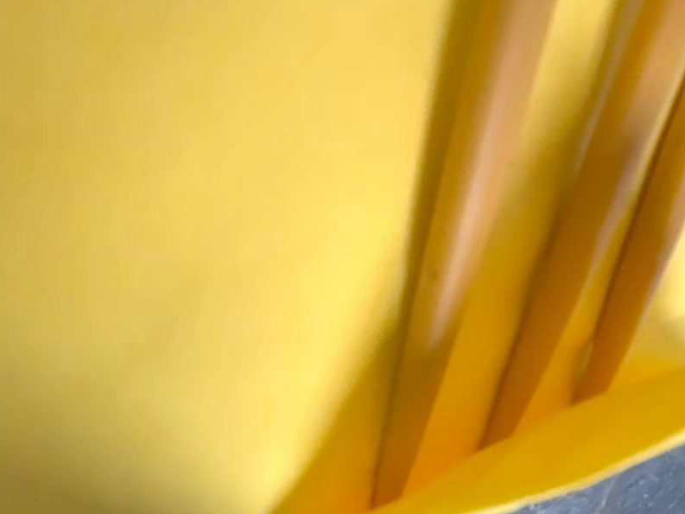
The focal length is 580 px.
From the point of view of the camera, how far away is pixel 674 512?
257 mm

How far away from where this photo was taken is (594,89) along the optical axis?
8.7 cm

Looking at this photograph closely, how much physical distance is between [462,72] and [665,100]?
4.4 cm

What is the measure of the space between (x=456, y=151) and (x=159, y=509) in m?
0.055

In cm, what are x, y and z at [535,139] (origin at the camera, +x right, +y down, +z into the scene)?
(2.5, -1.4, 8.3)

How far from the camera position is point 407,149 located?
0.068 metres

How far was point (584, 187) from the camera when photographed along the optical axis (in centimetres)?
9.4

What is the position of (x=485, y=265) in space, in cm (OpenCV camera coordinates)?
(2.0, 0.1, 8.9)

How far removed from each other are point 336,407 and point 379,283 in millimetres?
18

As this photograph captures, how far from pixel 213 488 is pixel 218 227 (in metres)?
0.036

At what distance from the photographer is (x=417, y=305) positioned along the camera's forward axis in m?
0.080

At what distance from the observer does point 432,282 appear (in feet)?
0.256

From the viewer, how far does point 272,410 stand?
0.074 meters

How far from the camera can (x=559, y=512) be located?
0.554 ft

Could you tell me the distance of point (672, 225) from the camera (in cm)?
10.9

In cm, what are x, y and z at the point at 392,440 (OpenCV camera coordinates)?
(0.7, 2.6, 8.9)
